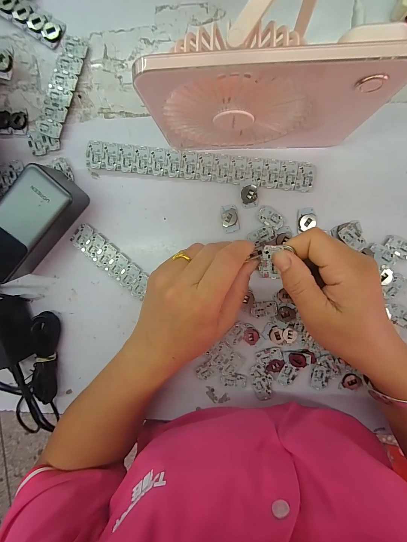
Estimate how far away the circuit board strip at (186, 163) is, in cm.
28.3
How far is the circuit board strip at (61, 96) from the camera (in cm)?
28.8
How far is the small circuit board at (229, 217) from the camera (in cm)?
28.8
